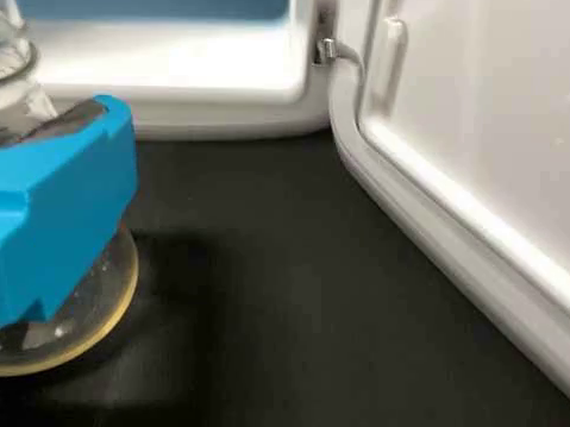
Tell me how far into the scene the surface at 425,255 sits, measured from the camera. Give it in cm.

23.5 cm.

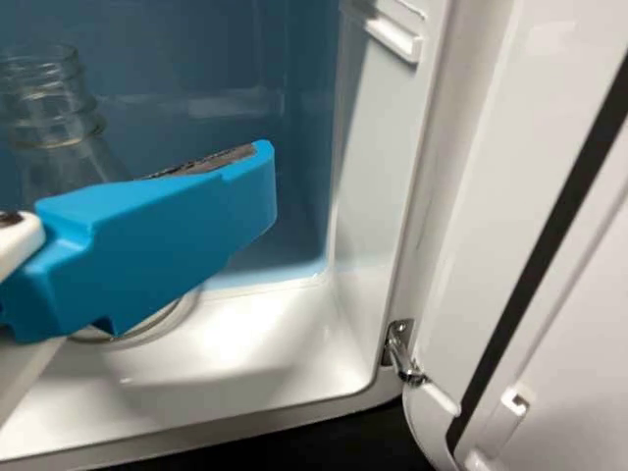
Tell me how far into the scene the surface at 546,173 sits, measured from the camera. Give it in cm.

11.1 cm.

